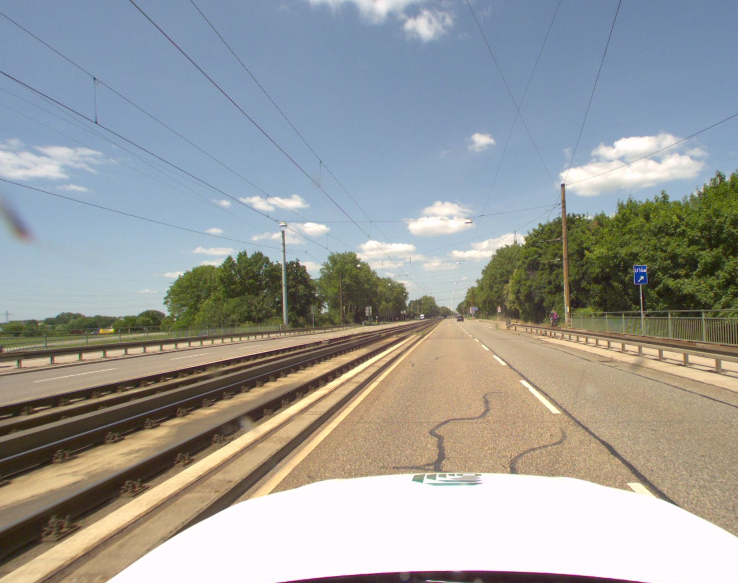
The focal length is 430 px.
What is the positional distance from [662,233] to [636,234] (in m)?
3.09

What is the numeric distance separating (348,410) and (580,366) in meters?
7.28

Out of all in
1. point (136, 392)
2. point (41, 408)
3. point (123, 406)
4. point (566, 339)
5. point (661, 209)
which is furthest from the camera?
point (661, 209)

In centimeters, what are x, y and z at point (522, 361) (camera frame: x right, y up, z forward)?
(479, -214, 1254)

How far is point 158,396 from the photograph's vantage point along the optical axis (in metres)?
8.14

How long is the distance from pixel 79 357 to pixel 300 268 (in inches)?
1909

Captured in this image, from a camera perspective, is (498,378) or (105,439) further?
(498,378)

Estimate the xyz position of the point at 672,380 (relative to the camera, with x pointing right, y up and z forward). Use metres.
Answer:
(6.39, -1.84, 7.96)

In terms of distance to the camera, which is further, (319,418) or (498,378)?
(498,378)

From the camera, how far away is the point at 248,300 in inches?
2245

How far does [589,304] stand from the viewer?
32.1 m

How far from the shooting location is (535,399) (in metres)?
6.87

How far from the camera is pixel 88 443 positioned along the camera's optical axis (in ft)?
18.9

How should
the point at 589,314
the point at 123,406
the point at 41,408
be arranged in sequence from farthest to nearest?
1. the point at 589,314
2. the point at 41,408
3. the point at 123,406

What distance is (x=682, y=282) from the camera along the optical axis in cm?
1812

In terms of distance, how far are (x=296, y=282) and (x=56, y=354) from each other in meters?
46.6

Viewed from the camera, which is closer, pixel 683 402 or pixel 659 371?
pixel 683 402

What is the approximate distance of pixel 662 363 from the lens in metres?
10.0

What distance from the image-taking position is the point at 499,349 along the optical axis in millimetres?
16717

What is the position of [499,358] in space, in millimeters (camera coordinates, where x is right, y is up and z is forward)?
(4383, -2205, 13557)

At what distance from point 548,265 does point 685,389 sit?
35720mm

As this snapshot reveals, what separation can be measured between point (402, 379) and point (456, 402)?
276cm

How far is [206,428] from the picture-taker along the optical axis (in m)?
6.49
